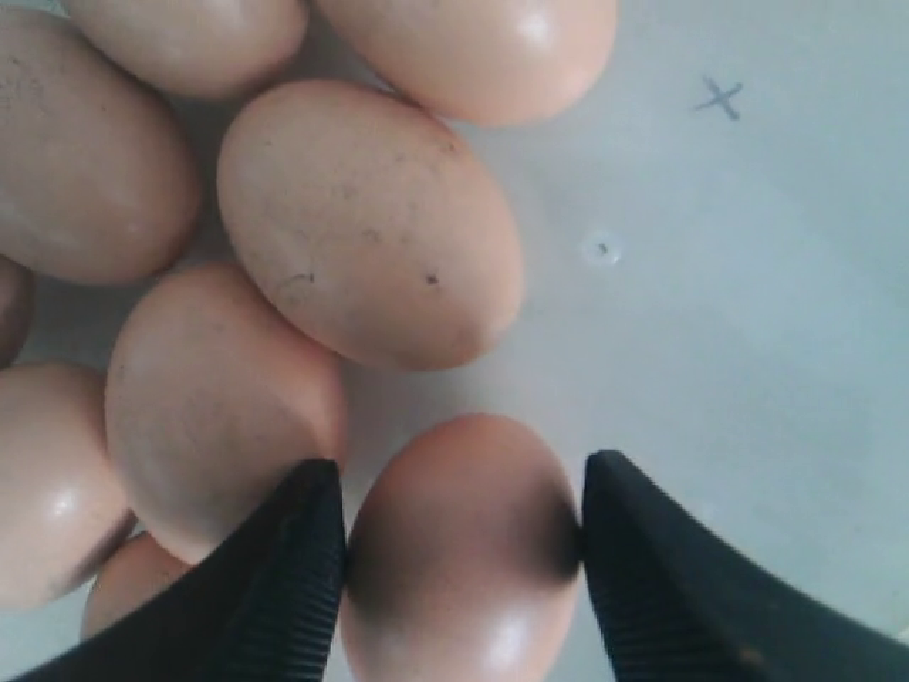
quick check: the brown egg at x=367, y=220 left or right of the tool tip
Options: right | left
left
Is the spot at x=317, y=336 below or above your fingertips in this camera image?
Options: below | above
above
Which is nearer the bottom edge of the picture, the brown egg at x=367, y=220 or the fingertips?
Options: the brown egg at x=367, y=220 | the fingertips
the fingertips
